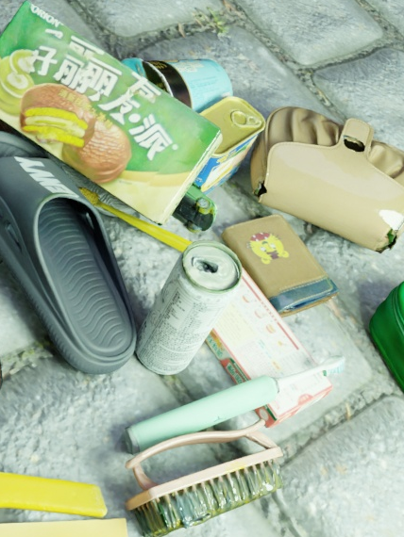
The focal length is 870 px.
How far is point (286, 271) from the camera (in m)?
0.915
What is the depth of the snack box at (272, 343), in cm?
85.8
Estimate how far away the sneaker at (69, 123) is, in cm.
94.7
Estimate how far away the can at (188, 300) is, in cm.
78.3
